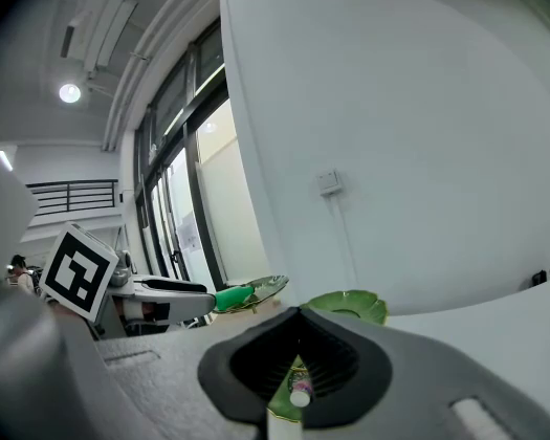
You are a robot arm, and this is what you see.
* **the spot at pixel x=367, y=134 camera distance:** 0.47 m.
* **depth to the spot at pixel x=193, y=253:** 1.72 m.
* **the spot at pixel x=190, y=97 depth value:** 1.58 m.
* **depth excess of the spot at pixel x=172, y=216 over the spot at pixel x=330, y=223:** 1.39 m.
